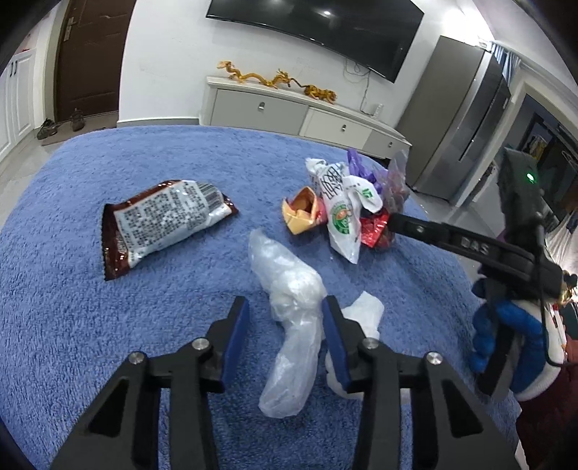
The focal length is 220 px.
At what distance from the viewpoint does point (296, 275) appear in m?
0.123

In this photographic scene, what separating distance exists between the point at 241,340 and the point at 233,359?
0.015 meters

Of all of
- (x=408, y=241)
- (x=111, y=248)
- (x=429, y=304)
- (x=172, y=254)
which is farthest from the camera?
(x=408, y=241)

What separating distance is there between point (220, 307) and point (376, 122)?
79.79 inches

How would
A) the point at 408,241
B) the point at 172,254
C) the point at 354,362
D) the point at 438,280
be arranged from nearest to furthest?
the point at 354,362
the point at 172,254
the point at 438,280
the point at 408,241

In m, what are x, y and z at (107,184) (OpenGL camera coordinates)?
(-0.177, 0.058, -0.162)

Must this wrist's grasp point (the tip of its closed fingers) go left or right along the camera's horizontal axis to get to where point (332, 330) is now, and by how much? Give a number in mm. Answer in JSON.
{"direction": "right", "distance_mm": 22}

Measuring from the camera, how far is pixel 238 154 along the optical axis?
258mm

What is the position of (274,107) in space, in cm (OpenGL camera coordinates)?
(-6.8, 81.5, -115.6)

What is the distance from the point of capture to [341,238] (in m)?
0.166

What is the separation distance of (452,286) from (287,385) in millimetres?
249

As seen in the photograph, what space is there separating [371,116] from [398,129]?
40.9cm

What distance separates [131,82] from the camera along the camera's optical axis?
0.856 meters

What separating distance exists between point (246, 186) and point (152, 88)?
4.717 feet

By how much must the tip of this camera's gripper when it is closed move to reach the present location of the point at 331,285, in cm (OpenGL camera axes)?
(3.6, 0.2, -3.8)

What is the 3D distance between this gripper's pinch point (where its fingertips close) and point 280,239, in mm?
67

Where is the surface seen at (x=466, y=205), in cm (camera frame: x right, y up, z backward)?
(286.4, 60.9, -261.1)

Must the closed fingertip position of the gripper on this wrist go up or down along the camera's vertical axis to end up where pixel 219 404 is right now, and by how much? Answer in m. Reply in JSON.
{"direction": "down", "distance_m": 0.050}

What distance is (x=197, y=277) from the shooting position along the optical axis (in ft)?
0.453

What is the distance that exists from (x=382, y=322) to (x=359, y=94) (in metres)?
1.955

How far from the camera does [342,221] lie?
16.5cm

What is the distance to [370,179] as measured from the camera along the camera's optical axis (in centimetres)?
26.6

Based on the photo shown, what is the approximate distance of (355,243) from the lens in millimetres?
164

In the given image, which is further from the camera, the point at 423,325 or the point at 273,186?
the point at 273,186

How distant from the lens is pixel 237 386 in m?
0.101

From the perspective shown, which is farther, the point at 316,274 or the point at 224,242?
the point at 224,242

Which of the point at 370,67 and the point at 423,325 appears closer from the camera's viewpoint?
the point at 423,325
